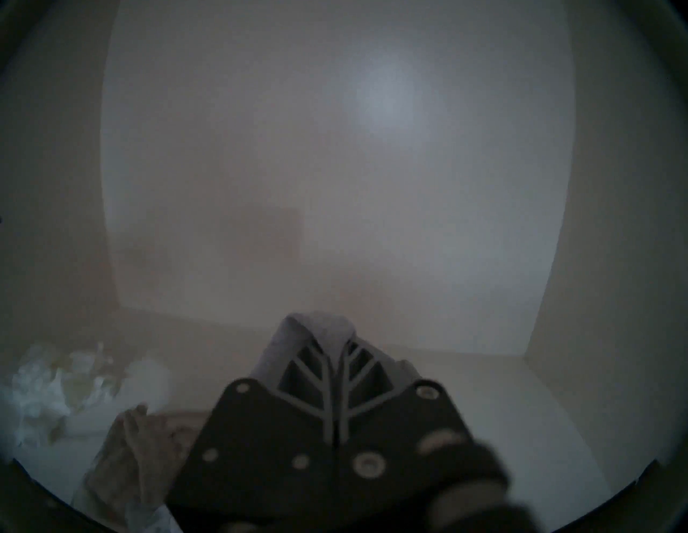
The point at 266,380 from the point at 552,364, distance? [cm]
It's about 53.4 cm.
The point at 132,448 or the point at 332,33: which one is farther away from the camera?
My answer is the point at 332,33.
Out of the point at 266,380 and the point at 153,473, which is closer in?
the point at 266,380
depth of the point at 496,155
[cm]
The camera is 40.5 cm from the point at 496,155.
